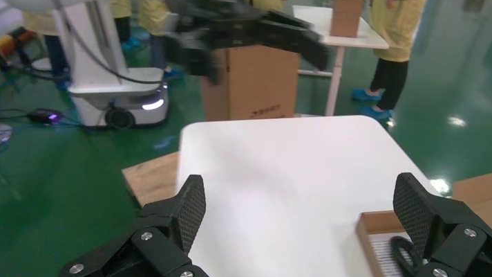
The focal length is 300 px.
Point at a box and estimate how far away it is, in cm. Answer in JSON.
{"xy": [349, 23], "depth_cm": 198.9}
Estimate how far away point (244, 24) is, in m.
0.300
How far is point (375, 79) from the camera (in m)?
2.543
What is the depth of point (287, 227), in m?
0.591
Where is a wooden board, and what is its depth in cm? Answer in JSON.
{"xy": [150, 176], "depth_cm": 160.9}
